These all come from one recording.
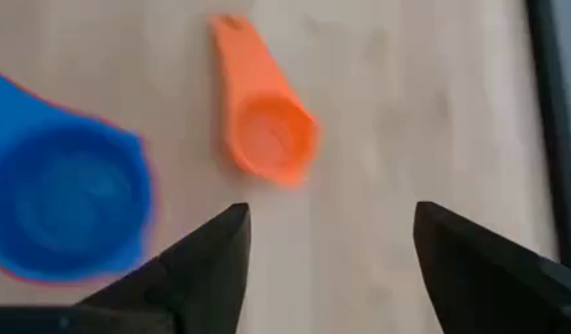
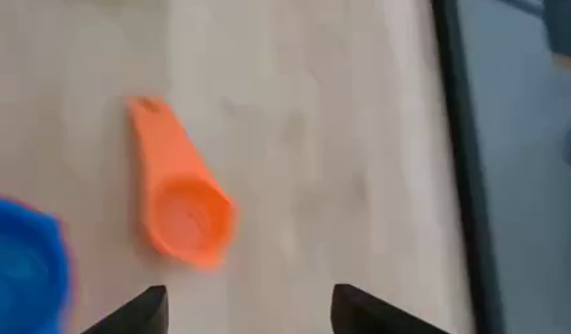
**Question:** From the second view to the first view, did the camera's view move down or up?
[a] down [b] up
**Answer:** a

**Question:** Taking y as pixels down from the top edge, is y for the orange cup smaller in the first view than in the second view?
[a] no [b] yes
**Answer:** b

